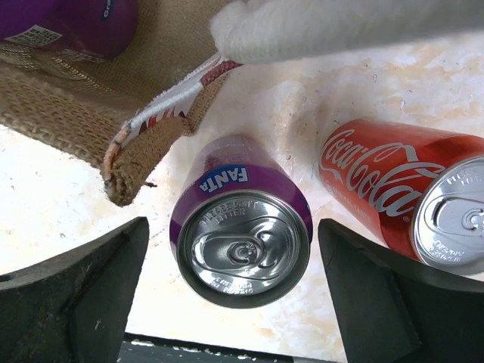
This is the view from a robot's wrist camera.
<question>left or right to line up w/ the red cola can at [409, 181]?</question>
<answer>Right!</answer>
<question>Euclidean distance, fingertips → the purple can at [240, 226]? Answer in centimetres.</question>
<answer>The gap is 3.2 cm.</answer>
<question>Please tell me the depth of the red cola can at [409, 181] as seen from the camera. Answer in centimetres.</question>
<answer>It's about 12.4 cm away.</answer>
